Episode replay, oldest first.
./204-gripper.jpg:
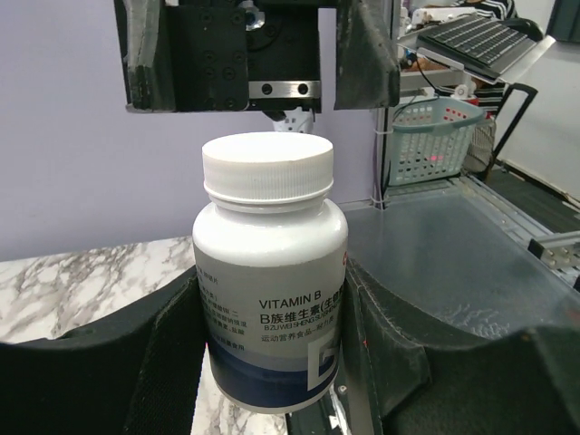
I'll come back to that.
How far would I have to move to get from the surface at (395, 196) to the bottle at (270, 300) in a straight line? approx. 33.1 inches
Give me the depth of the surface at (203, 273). approx. 4.2 inches
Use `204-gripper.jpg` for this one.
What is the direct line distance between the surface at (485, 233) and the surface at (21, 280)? approx. 37.3 inches
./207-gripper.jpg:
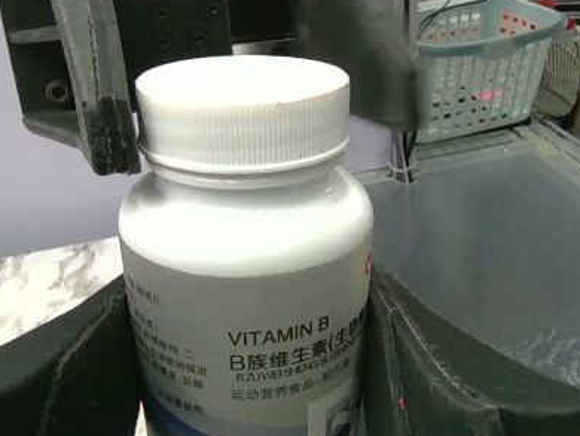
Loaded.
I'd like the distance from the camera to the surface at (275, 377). approx. 4.1 inches
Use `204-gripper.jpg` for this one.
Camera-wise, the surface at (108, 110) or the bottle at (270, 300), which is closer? the bottle at (270, 300)
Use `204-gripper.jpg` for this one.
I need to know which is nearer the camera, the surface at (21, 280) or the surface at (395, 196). the surface at (21, 280)
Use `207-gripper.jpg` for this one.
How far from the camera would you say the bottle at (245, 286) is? approx. 3.7 inches
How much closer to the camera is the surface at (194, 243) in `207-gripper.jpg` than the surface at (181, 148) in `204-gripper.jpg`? 25.5 inches
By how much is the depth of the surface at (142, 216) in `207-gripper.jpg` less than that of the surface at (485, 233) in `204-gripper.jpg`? 24.9 inches
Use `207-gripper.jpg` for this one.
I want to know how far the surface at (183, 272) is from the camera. approx. 3.8 inches
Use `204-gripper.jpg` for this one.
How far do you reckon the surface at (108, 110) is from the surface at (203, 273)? approx. 27.7 inches
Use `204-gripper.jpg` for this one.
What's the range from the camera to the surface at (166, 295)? approx. 4.0 inches
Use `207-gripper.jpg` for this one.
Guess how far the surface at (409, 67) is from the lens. approx. 4.1 inches
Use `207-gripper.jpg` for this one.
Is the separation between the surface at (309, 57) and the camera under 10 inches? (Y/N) Y
